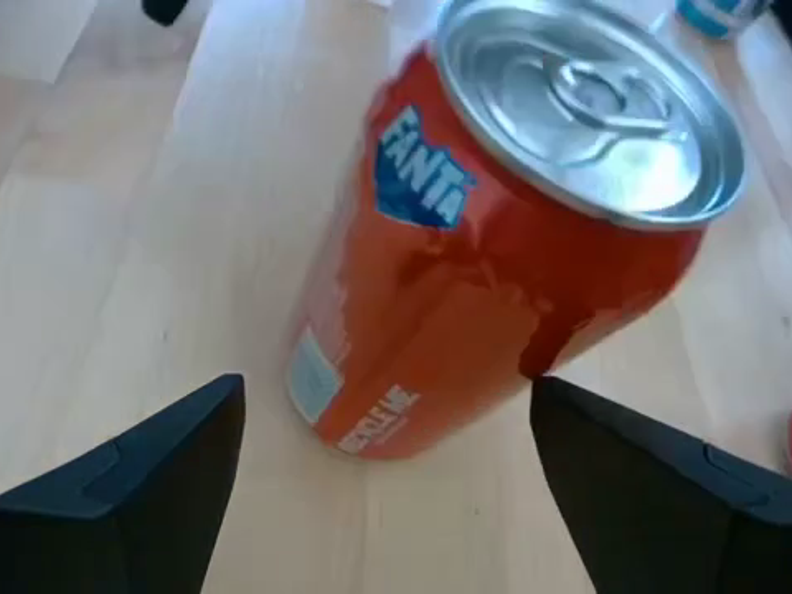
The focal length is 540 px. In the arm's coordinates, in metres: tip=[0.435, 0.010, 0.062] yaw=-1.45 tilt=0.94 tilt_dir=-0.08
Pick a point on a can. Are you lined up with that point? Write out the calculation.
Can: pixel (546, 174)
Going straight down, the gripper lands at: (315, 477)
Error right in the image ≈ 0.007 m
Error up in the image ≈ 0.013 m
Image right, in the arm's axes = (cos(yaw), sin(yaw)) = (cos(-1.45), sin(-1.45)) = (0.121, -0.993)
Image up, in the arm's axes = (-sin(yaw), cos(yaw)) = (0.993, 0.121)
Move = error right × image right + error up × image up = 0.007 × (0.121, -0.993) + 0.013 × (0.993, 0.121) = (0.014, -0.005) m
New position = tip + move = (0.435, 0.010) + (0.014, -0.005) = (0.449, 0.005) m
Length of the move = √(0.014² + (-0.005)²) = 0.015 m
Lined up (within 0.02 m)? 0.015 < 0.02, so yes
